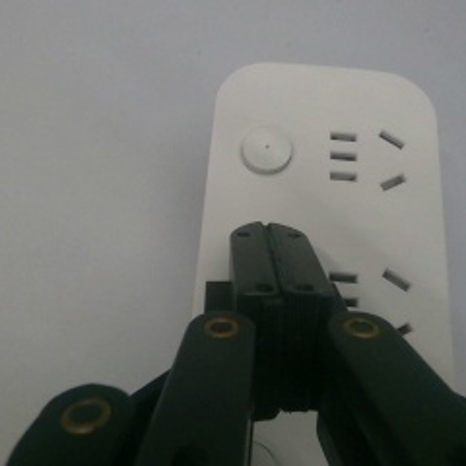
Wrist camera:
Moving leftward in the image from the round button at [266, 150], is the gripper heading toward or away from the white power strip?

Away from

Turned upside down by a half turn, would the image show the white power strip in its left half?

Yes

